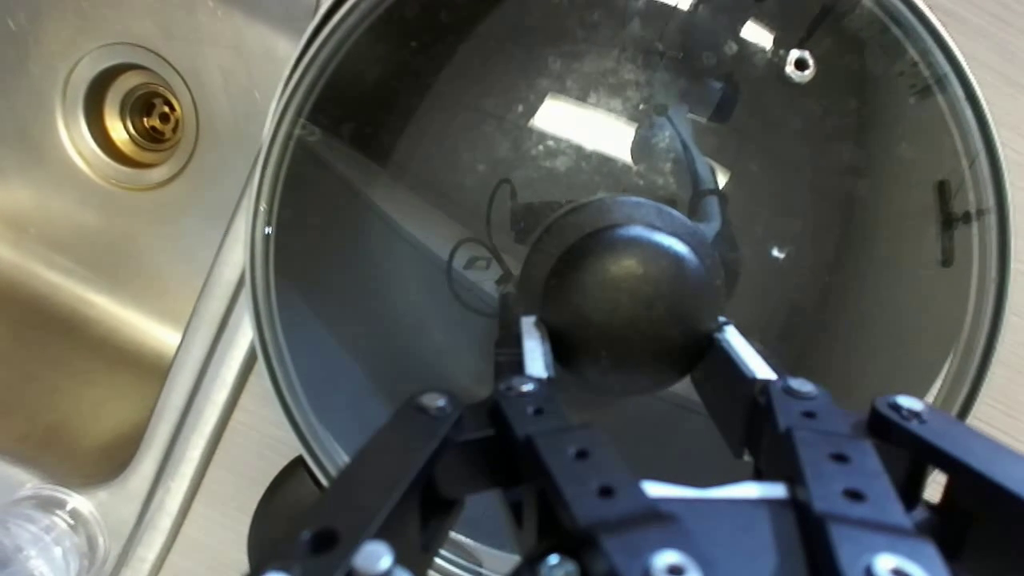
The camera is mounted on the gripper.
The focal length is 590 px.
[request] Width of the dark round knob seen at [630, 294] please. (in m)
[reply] ~0.048 m
